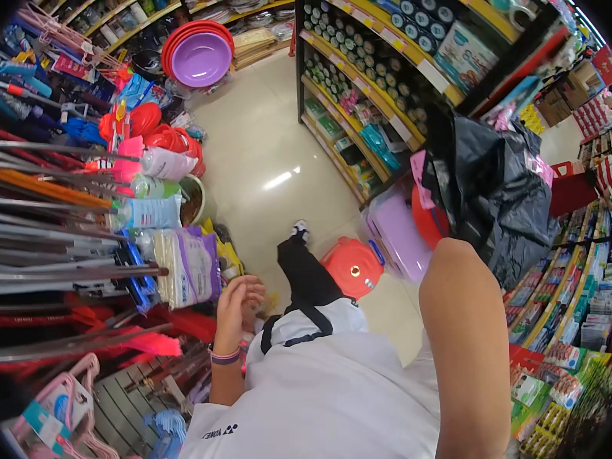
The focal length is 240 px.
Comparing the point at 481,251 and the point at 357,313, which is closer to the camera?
the point at 481,251

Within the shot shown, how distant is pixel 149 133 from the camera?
3.509 ft

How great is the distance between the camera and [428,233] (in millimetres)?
748

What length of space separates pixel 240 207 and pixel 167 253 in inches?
31.20

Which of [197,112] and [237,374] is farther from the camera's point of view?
[197,112]

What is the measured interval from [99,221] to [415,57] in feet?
4.561

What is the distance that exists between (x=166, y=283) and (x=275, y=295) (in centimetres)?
78.6

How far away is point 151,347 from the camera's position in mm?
590

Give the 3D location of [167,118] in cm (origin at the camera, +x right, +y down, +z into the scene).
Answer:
(-106.4, -86.2, 143.5)

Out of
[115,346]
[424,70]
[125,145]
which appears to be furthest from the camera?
[125,145]

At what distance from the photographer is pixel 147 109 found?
1032mm

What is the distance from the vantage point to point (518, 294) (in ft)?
4.306

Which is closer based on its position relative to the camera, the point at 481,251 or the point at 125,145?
the point at 481,251

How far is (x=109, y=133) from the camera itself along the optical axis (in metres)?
0.751

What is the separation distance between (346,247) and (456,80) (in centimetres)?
90.4

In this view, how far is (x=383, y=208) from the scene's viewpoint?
1.005 m

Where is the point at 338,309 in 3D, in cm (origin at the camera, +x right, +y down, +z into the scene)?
(8.4, 20.5, 57.4)

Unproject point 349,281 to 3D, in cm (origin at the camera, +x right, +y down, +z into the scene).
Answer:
(22.2, 26.6, 117.3)

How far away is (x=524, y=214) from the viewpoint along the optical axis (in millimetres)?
431

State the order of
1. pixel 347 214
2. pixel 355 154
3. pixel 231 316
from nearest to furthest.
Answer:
pixel 231 316, pixel 355 154, pixel 347 214

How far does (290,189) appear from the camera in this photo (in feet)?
5.368

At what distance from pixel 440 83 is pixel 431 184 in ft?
0.869

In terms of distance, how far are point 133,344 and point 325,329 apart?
0.649 metres
